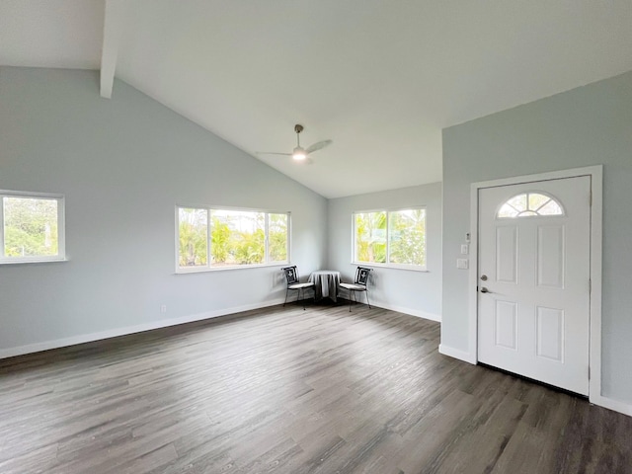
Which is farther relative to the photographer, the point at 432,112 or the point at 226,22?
the point at 432,112

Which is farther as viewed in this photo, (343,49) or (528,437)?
(343,49)

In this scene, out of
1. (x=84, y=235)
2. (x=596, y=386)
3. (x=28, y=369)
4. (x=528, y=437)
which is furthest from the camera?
(x=84, y=235)

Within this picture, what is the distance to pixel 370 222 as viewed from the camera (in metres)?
6.00

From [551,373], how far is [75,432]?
4248 mm

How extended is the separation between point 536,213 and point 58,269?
584cm

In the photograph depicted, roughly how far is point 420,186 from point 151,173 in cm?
465

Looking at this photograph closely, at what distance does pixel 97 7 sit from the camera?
273cm

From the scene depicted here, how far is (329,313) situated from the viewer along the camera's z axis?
5277 mm

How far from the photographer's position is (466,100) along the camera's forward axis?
292 cm

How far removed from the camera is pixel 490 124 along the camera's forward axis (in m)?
3.05

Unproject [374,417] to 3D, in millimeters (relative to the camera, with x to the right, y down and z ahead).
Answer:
(487, 1494, 2234)

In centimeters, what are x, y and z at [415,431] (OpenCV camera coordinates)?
(77, 150, 208)

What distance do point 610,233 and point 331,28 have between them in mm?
3120

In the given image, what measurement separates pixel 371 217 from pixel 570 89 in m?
3.77

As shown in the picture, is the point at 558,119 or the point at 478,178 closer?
the point at 558,119

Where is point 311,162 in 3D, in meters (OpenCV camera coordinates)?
(-0.08, -1.42, 5.12)

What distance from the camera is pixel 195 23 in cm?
279

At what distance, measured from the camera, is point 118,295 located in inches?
159

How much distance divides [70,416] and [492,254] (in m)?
4.35

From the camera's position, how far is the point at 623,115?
7.54ft

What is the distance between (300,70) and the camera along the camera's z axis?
10.2 ft

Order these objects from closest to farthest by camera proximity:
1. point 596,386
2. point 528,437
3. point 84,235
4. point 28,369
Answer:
point 528,437 → point 596,386 → point 28,369 → point 84,235
